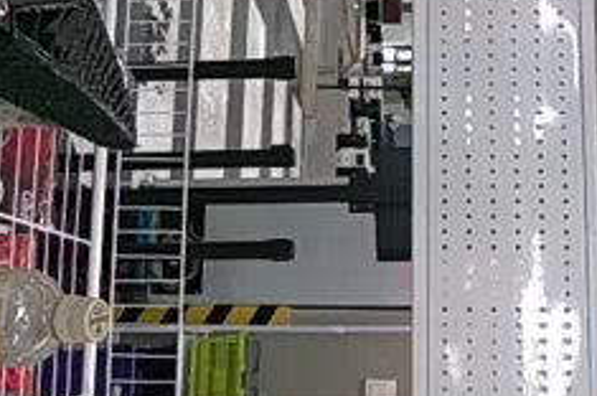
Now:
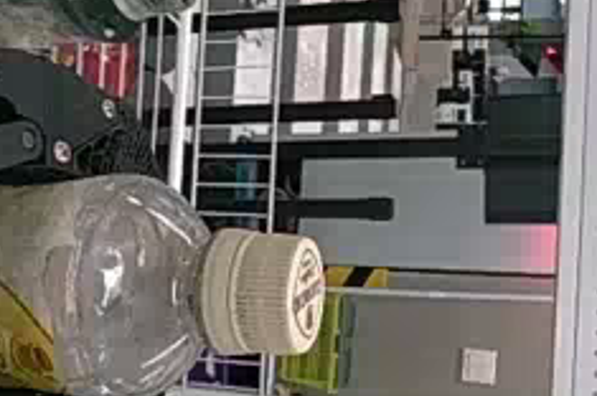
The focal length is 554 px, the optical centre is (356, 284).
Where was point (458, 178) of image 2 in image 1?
[351, 221]
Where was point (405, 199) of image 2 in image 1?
[303, 240]
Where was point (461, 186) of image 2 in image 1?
[354, 228]
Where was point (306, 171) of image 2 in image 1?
[209, 216]
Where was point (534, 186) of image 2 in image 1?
hidden
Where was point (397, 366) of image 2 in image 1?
out of view
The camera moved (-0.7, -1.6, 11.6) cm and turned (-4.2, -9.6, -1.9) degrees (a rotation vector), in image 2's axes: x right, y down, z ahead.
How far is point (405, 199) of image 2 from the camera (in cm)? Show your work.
In image 1: (303, 240)
Lens distortion: small
Without the rotation = (303, 240) rotated by (4.2, 9.6, 1.9) degrees = (398, 199)
Shift in x = 398 - 405 = -7 px, too small to triangulate
Depth by eye ≈ 221.0 cm
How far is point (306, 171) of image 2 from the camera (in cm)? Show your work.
In image 1: (209, 216)
Lens distortion: small
Without the rotation = (209, 216) rotated by (4.2, 9.6, 1.9) degrees = (307, 174)
Shift in y = 174 - 171 = 3 px, too small to triangulate
Depth by eye ≈ 235.4 cm
